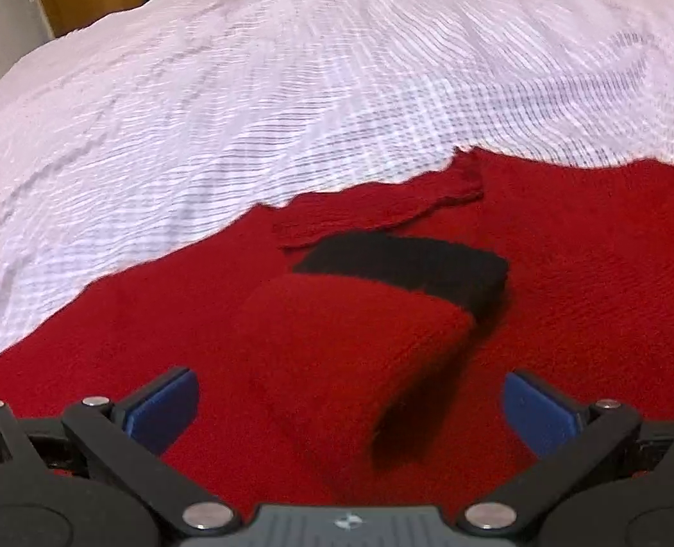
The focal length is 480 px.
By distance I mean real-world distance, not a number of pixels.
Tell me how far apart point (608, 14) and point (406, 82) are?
311 mm

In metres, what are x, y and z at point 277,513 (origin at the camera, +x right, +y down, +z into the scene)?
(-0.009, 0.034, 0.062)

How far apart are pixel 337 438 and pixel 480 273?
0.098 meters

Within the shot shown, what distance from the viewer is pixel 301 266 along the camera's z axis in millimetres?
249

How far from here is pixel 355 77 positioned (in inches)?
16.92

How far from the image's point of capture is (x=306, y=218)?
0.295 m

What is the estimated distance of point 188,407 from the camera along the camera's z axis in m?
0.127

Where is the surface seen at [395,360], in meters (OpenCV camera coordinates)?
(0.020, 0.031, 0.165)

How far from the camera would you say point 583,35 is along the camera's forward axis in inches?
16.36

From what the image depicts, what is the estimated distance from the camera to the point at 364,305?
195mm

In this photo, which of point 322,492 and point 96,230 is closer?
point 322,492

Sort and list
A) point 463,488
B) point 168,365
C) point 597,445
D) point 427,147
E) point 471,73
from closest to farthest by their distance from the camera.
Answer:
point 597,445 < point 463,488 < point 168,365 < point 427,147 < point 471,73

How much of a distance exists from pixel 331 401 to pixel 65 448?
0.316ft

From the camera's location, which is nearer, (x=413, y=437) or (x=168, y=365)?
(x=413, y=437)

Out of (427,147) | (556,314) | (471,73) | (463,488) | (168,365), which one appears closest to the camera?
(463,488)

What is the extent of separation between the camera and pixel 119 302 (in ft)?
0.882

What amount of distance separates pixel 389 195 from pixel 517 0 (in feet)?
1.374

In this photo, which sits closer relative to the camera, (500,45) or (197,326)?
(197,326)

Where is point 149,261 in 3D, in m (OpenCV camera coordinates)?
(-0.125, -0.008, 0.303)

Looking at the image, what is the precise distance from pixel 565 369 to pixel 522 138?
0.646 ft

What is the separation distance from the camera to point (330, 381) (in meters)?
0.168

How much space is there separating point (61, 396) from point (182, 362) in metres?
0.078

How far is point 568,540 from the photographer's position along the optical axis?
0.167 feet
